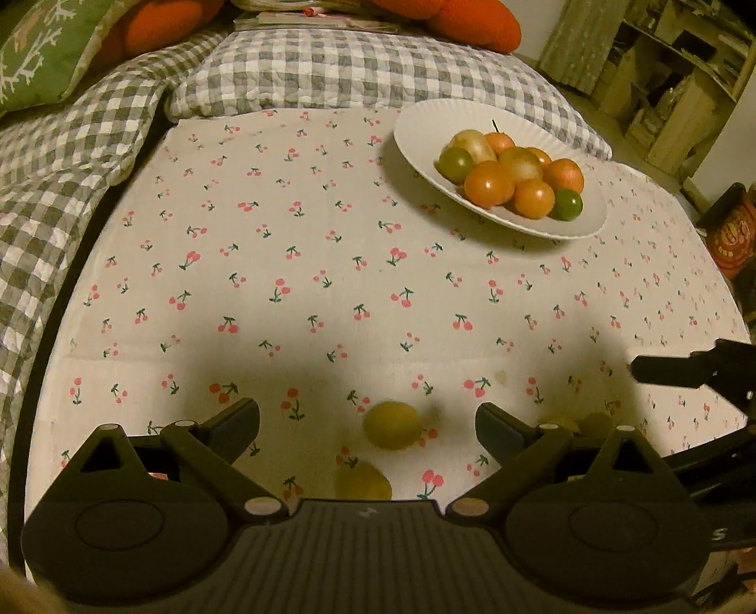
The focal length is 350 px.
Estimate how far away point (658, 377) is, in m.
0.156
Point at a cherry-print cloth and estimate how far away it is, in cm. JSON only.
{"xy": [277, 259], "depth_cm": 23.7}
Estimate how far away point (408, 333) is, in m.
0.220
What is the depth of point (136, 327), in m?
0.200
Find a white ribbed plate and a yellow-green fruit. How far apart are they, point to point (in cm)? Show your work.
White ribbed plate: at (426, 124), depth: about 29.3 cm
Yellow-green fruit: at (392, 425), depth: about 17.2 cm
Difference across the image: about 24.4 cm
Depth difference = 29.3 - 17.2 = 12.1 cm
Total distance = sqrt(difference across the image^2 + depth difference^2) = sqrt(24.4^2 + 12.1^2) = 27.2 cm
